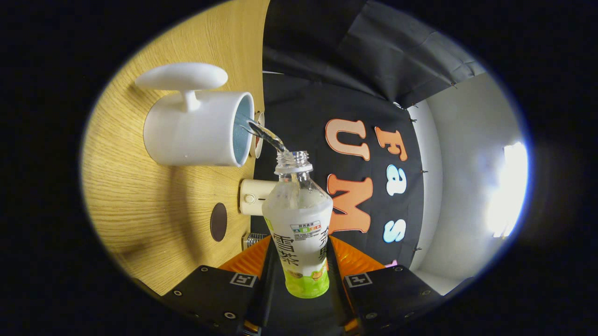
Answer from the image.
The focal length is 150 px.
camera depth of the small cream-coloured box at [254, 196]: 41cm.
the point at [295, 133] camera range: 76cm.
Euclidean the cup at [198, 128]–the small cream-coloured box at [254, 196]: 37cm.
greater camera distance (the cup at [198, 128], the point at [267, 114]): The point at [267, 114].
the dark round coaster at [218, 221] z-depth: 25cm.
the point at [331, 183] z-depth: 75cm.
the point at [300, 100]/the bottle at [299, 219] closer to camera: The bottle at [299, 219].
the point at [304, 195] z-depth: 10cm.
